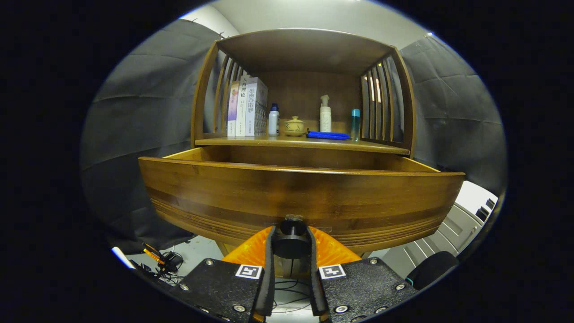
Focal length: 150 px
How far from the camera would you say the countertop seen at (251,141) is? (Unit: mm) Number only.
296
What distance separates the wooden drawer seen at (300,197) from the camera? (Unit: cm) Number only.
13.5
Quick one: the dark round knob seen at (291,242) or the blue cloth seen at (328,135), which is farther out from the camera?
blue cloth
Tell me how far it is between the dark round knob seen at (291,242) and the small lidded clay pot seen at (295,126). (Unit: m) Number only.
0.451
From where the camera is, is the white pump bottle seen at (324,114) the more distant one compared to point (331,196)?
yes
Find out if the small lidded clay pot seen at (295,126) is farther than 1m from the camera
no
